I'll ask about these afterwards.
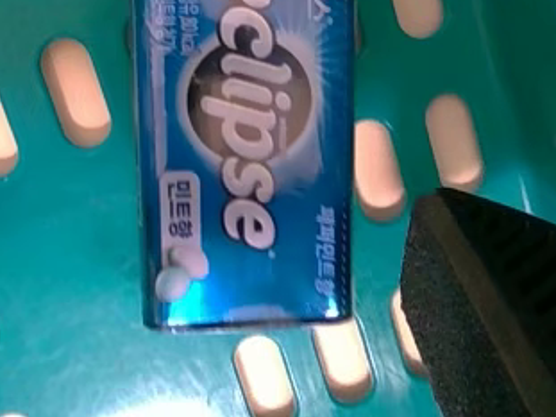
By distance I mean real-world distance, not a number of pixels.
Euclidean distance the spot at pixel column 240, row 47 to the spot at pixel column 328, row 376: 8.1 cm.
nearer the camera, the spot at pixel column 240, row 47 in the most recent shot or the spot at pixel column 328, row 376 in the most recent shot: The spot at pixel column 240, row 47 in the most recent shot.
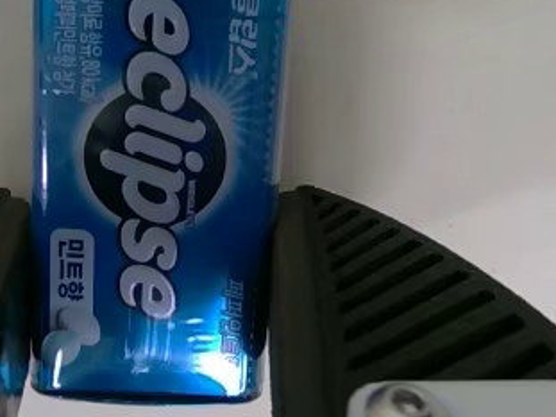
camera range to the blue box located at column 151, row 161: 10.3 cm.
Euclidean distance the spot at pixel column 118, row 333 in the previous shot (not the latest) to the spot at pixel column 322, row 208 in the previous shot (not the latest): 5.8 cm.
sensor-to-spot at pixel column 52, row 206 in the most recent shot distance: 10.3 cm.
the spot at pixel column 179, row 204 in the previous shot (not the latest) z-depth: 11.6 cm.
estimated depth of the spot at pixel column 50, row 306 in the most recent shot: 10.7 cm.
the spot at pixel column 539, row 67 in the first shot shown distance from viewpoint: 13.7 cm.
